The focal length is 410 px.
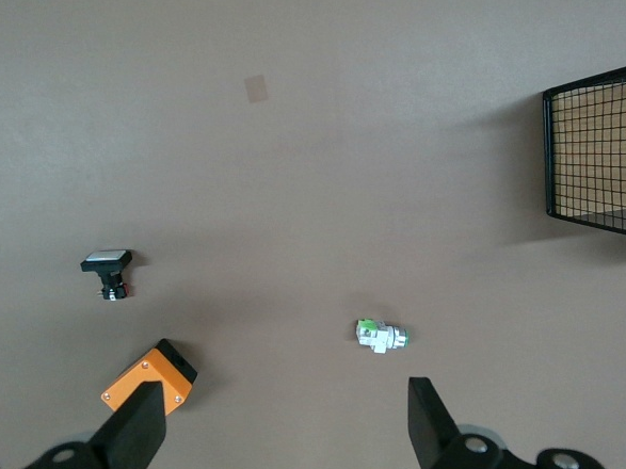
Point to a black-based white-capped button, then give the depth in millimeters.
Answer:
(107, 265), 493 millimeters

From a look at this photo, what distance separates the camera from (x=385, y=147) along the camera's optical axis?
19.87 inches

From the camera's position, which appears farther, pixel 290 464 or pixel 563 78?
pixel 290 464

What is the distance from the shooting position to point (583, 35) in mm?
482

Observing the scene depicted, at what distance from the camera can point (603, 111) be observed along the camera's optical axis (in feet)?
1.572

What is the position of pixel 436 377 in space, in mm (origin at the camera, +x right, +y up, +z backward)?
(169, -197, -564)

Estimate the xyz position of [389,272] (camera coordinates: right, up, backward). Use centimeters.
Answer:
(9.9, -4.9, -53.5)

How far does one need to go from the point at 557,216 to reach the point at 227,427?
20.31 inches

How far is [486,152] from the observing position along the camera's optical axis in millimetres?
507

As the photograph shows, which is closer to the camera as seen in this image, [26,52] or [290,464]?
[26,52]

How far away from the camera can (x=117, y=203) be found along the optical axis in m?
0.514

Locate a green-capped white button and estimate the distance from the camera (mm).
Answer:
(381,336), 517 mm

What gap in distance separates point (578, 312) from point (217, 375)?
19.45 inches

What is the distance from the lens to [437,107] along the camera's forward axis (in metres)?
0.496

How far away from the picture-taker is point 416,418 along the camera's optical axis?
0.445 ft

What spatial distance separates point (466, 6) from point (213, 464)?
682 millimetres

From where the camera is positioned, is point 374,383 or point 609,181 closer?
point 609,181

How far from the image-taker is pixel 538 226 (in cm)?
52.5

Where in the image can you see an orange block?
(149, 376)

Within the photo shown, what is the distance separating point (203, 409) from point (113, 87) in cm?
43.3
